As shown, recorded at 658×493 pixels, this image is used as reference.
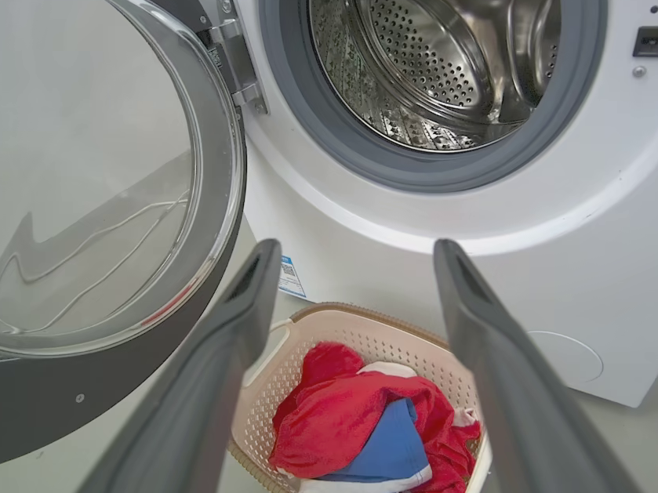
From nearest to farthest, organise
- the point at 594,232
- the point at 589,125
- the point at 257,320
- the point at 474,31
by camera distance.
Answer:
the point at 257,320 < the point at 589,125 < the point at 594,232 < the point at 474,31

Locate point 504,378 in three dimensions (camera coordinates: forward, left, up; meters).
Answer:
(0.074, -0.034, -0.025)

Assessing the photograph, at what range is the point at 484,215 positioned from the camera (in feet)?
1.416

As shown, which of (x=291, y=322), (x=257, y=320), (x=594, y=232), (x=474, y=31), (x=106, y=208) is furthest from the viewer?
(x=474, y=31)

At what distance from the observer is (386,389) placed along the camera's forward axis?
18.64 inches

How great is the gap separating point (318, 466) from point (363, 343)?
0.182 metres

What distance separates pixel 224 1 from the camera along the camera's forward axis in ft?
1.414

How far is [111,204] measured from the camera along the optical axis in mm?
417

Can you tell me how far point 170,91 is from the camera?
422 millimetres

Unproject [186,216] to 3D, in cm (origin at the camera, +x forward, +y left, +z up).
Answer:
(47.2, 17.1, 3.6)

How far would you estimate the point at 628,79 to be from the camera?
281 millimetres

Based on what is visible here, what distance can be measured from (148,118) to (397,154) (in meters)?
0.287

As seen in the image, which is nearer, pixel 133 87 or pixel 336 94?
pixel 133 87

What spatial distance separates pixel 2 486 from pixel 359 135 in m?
0.786

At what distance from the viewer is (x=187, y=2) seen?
399 mm

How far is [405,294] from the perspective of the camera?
0.574 meters

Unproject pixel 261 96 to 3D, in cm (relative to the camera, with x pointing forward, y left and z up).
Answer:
(49.6, 8.7, 19.3)

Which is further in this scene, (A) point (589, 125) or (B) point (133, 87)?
(B) point (133, 87)

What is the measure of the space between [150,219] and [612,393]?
2.032ft

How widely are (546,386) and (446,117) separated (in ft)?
2.512

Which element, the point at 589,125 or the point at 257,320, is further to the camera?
the point at 589,125

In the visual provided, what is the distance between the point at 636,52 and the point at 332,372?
0.520m

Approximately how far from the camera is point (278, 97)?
48.5cm
